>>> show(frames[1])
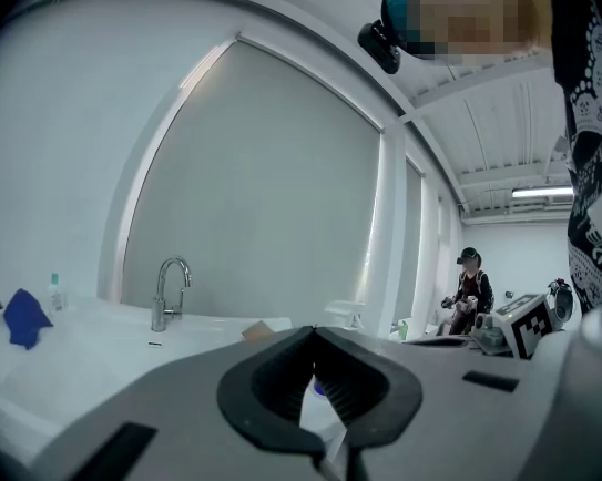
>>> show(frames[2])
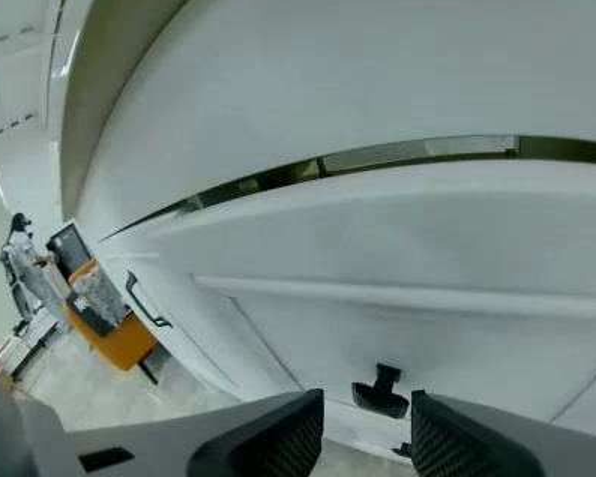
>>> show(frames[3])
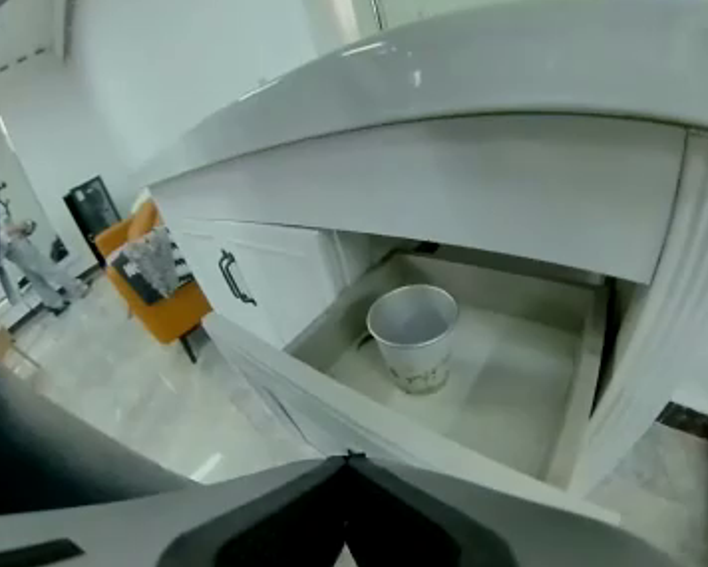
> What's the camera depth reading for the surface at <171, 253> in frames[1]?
Looks like 0.66 metres.
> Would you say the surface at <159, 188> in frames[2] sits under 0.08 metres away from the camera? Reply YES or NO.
NO
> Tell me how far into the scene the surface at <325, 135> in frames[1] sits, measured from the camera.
About 1.16 metres.
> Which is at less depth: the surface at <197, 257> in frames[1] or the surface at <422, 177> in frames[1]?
The surface at <197, 257> in frames[1] is closer.
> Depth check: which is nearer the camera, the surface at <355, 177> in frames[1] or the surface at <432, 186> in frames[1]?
Looks like the surface at <355, 177> in frames[1].
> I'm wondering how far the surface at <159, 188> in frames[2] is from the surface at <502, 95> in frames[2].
approx 0.19 metres
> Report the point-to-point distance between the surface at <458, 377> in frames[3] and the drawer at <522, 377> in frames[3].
It's about 0.06 metres.
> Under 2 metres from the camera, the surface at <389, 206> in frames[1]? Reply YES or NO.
YES
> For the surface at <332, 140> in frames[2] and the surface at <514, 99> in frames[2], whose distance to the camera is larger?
The surface at <332, 140> in frames[2] is more distant.
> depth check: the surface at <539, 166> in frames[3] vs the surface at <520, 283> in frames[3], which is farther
The farther one is the surface at <520, 283> in frames[3].
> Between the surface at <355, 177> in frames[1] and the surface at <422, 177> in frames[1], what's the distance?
~1.71 metres
